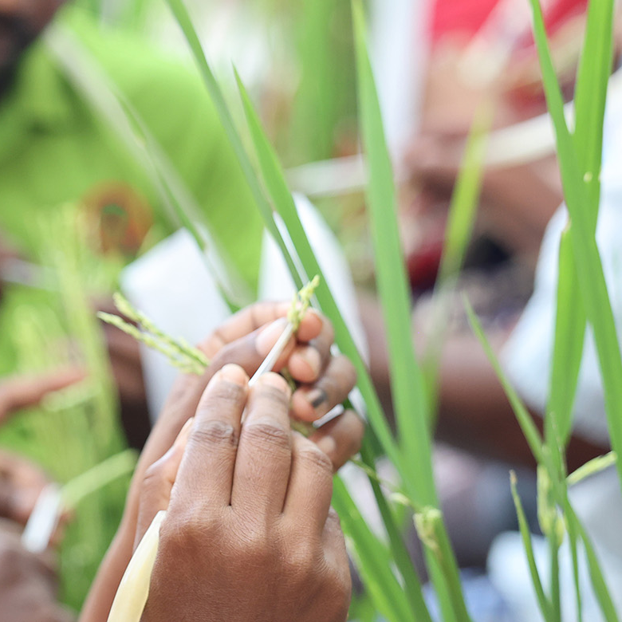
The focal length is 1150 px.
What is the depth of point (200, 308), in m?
1.139
